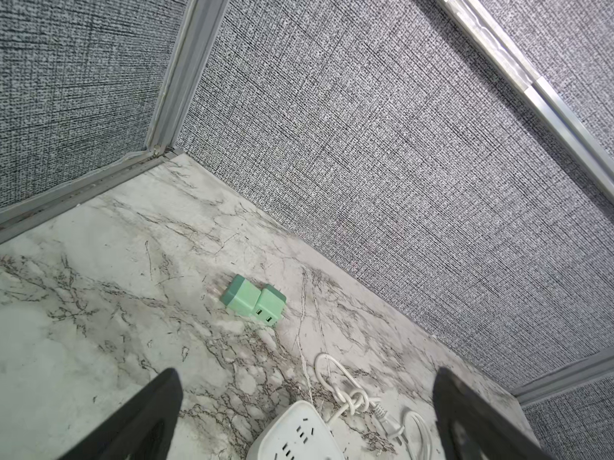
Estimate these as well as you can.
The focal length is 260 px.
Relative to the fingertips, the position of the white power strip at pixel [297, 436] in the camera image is lower.
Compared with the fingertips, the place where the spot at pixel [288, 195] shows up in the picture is higher.
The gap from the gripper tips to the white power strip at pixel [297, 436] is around 231 mm.
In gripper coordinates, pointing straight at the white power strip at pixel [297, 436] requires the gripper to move down.
